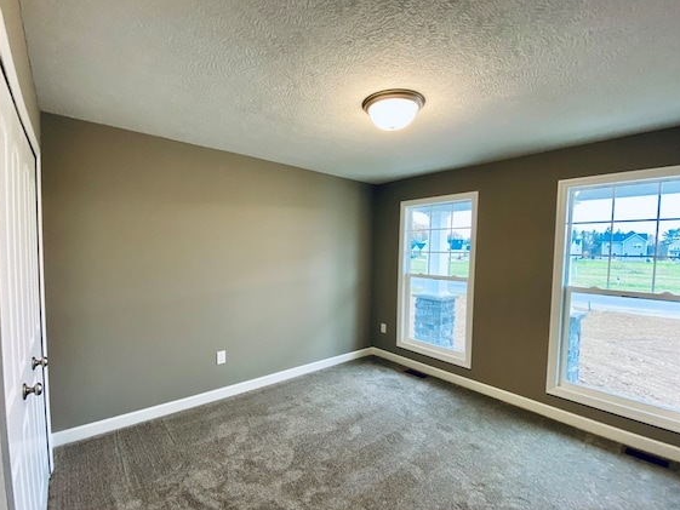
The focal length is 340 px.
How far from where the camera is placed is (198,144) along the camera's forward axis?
9.77 ft

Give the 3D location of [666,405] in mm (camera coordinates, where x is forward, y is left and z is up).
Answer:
(2485, -2410, -1116)

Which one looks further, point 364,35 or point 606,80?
point 606,80

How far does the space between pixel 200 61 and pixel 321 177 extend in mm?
2327

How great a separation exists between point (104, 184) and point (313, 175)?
6.65 feet

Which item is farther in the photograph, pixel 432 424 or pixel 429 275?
pixel 429 275

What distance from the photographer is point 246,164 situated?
331 cm

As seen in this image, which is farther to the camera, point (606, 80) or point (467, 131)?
point (467, 131)

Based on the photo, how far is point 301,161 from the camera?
353cm

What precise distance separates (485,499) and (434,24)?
2.49m

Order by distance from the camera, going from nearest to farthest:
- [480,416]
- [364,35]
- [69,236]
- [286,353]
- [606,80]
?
[364,35], [606,80], [69,236], [480,416], [286,353]

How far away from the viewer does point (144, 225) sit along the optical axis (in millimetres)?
2721

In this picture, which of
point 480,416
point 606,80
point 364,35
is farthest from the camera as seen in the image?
point 480,416

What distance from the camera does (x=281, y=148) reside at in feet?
10.1

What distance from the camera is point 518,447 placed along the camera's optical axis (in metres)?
2.49

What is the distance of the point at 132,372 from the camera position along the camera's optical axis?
2.67m

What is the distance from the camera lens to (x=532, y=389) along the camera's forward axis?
3085 millimetres

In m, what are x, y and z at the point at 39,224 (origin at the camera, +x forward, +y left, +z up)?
(2.08, 1.86, 0.18)

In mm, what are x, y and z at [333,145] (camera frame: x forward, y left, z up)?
(2996, 54, 946)

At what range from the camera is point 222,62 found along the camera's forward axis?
172 cm

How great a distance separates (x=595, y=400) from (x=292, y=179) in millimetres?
3421

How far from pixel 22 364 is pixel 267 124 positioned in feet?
6.46

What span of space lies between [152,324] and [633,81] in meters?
3.56
